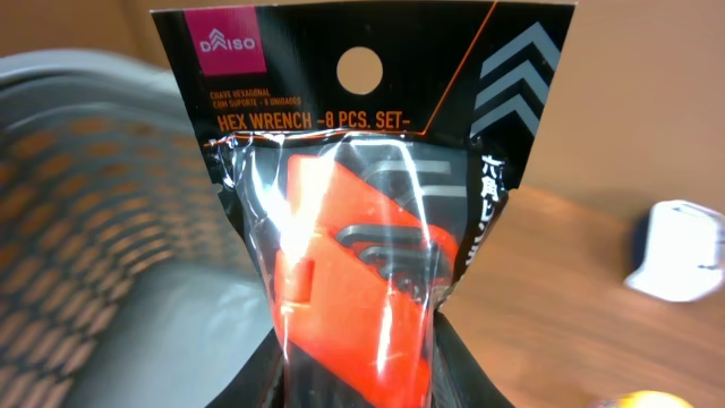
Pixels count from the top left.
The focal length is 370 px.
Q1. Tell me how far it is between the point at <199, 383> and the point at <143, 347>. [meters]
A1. 0.072

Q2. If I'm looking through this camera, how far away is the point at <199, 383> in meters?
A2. 0.368

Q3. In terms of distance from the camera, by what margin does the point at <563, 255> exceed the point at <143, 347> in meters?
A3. 0.184

